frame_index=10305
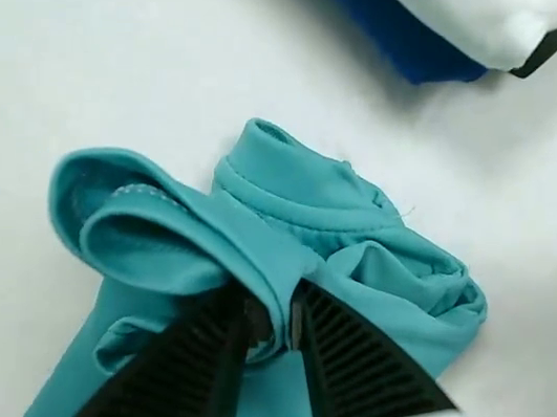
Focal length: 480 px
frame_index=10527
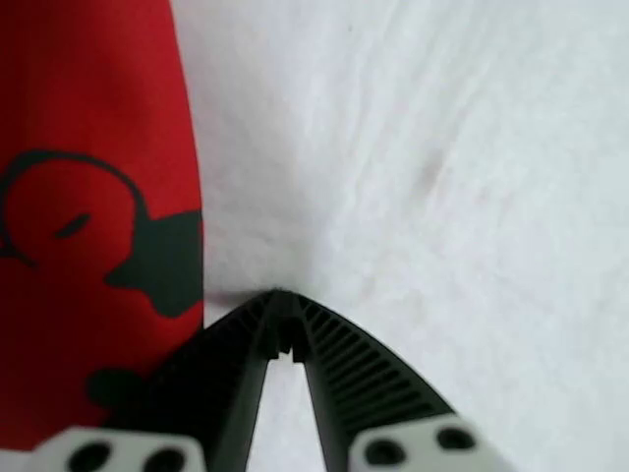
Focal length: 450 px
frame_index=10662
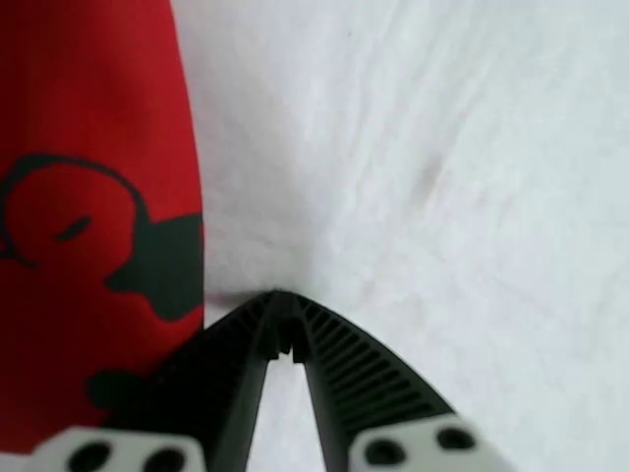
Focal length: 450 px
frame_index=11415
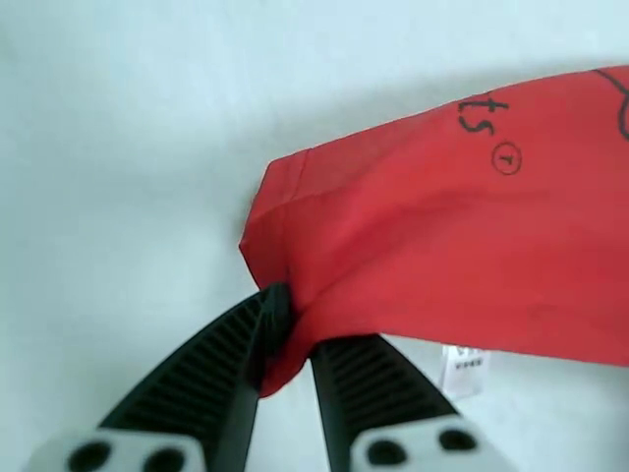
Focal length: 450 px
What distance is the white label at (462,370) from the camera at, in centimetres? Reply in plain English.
21.7 cm.

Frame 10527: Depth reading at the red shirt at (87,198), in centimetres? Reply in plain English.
Approximately 9.6 cm.

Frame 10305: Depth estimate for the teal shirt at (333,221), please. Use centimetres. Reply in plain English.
Maybe 14.8 cm.

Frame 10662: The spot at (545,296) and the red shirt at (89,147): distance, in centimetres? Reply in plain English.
My estimate is 15.3 cm.

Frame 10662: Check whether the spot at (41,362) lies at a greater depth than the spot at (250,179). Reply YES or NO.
NO

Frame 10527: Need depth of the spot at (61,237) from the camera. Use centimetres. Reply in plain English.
The spot at (61,237) sits about 9.8 cm away.

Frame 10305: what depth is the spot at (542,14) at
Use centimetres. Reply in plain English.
I'd estimate 11.5 cm.

